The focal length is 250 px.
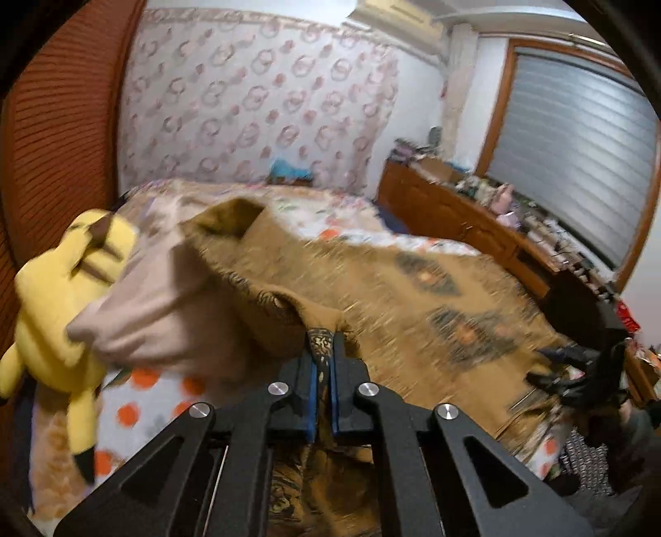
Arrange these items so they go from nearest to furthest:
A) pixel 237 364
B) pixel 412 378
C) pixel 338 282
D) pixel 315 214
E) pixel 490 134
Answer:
1. pixel 237 364
2. pixel 412 378
3. pixel 338 282
4. pixel 315 214
5. pixel 490 134

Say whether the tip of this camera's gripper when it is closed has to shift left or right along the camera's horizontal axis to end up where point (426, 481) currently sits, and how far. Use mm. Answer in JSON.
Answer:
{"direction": "right", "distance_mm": 23}

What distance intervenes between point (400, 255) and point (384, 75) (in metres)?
2.145

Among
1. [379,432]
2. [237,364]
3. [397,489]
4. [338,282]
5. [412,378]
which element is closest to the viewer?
[397,489]

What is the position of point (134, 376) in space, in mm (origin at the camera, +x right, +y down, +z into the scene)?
(-151, 79, 150)

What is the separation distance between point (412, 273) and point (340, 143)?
1.941 meters

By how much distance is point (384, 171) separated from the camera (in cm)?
224.3

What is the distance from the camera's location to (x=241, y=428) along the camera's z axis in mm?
57

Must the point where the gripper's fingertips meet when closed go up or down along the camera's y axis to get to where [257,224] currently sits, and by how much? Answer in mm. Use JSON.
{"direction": "up", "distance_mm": 93}

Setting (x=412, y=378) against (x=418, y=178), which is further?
(x=418, y=178)

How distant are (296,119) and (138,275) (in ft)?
6.498

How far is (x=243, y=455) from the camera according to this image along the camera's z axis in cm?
4.8

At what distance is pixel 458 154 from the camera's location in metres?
1.851

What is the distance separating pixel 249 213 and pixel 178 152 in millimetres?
1870

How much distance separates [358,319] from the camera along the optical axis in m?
0.259

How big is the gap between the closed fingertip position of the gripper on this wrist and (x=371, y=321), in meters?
0.140

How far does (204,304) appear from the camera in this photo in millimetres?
189

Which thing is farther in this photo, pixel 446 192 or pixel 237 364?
pixel 446 192

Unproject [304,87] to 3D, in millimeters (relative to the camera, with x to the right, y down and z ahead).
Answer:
(-148, -1476, 1576)

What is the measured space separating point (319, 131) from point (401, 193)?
871mm

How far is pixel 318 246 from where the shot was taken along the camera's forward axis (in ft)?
1.149

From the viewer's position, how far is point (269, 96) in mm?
1549

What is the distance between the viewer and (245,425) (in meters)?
0.059

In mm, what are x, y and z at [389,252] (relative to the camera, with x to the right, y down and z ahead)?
(102, -39, 385)

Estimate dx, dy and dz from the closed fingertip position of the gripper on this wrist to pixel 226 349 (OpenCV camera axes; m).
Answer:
(-0.073, 0.020, 0.048)

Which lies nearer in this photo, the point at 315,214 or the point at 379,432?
the point at 379,432

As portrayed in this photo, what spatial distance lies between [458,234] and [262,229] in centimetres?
160.4
